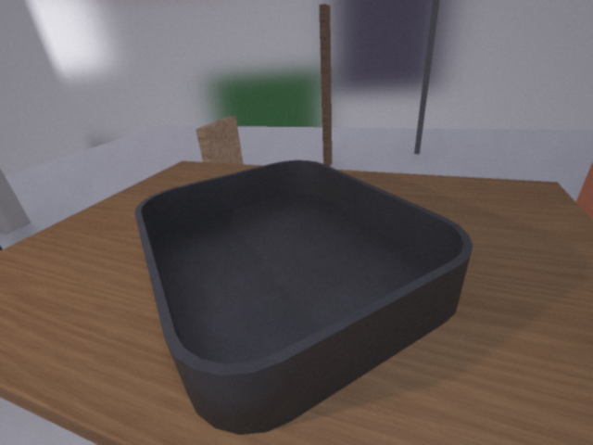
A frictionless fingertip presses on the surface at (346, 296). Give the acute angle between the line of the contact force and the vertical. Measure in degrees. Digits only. 0
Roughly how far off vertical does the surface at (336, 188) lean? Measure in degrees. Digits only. 0
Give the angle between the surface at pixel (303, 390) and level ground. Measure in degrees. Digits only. 90
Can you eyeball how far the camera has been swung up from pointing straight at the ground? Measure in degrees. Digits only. 61
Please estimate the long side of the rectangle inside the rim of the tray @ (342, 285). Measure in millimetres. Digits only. 318
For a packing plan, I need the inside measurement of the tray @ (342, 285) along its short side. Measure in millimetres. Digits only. 259
